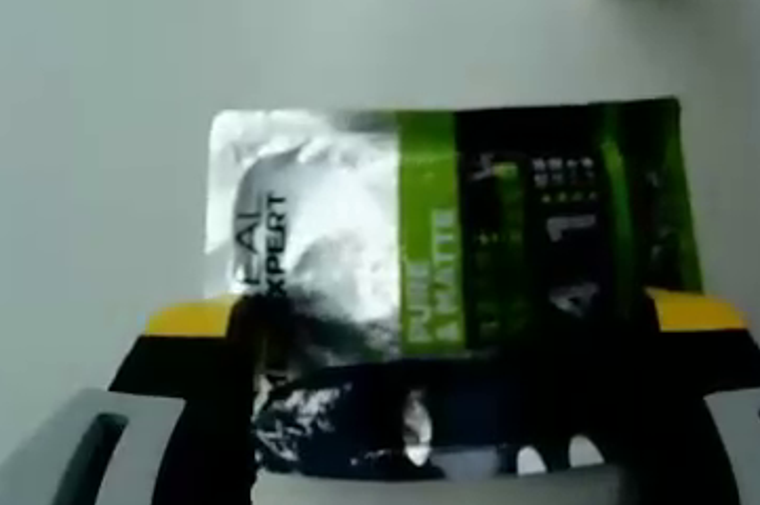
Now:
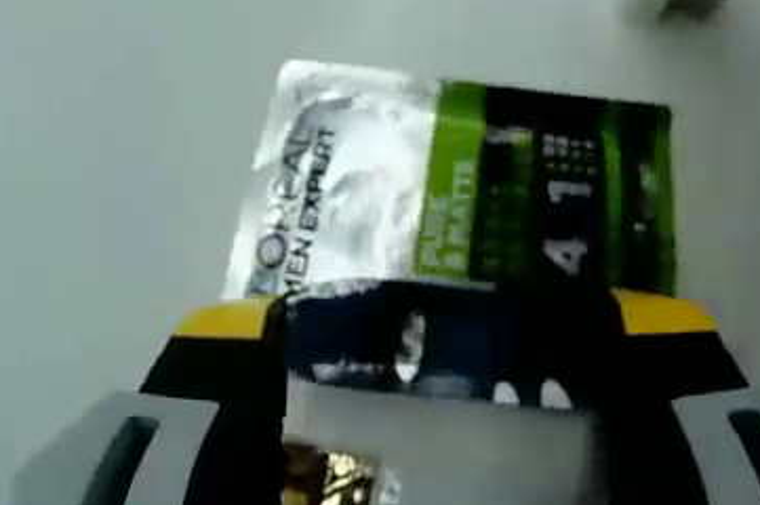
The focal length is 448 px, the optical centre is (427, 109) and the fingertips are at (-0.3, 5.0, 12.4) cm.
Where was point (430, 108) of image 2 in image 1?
[391, 146]
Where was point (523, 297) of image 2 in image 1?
[529, 351]
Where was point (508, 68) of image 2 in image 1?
[474, 77]
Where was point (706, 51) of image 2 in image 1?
[697, 15]
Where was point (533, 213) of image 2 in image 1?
[531, 259]
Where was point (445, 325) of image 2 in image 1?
[446, 398]
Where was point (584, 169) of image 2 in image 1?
[585, 195]
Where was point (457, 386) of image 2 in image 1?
[478, 462]
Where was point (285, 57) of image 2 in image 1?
[216, 110]
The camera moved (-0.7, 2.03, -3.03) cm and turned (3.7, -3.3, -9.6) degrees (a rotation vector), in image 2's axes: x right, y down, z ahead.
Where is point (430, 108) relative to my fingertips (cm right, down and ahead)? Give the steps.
In image 1: (391, 146)
Lens distortion: small
Corrected for the turn = (391, 146) rotated by (-3.7, 3.3, 9.6) degrees = (408, 171)
Shift in y = 171 - 108 = 63 px
Pixels from centre = 171 - 109 = 62 px
Depth = (focal length * move down - pixels from centre * move ahead) / shift = (448 * 2.03 - 62 * (-3.03)) / 63 = (909.44 - (-187.86)) / 63 = 1097.3 / 63 = 17.4 cm
Right of the camera = (x - centre x) * depth / focal length = (430 - 427) * 17.4 / 448 = 0.1 cm
Down from the camera = (y - centre y) * depth / focal length = (108 - 109) * 17.4 / 448 = 0.0 cm
From the fingertips = (right, down, depth) - fingertips = (0.1, 0.0, 17.4) - (-0.3, 5.0, 12.4) = (0.4, -5.0, 5.0) cm
Would closing now pinch that exact spot? no
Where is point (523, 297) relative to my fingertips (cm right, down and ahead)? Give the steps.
In image 1: (529, 351)
Lens distortion: too large to triangulate
Depth by eye: about 13.6 cm
Right of the camera: about 3.2 cm
Down from the camera: about 6.2 cm
From the fingertips = (right, down, depth) - fingertips = (3.2, 6.2, 13.6) - (-0.3, 5.0, 12.4) = (3.5, 1.2, 1.2) cm
Would closing now pinch that exact spot? maybe
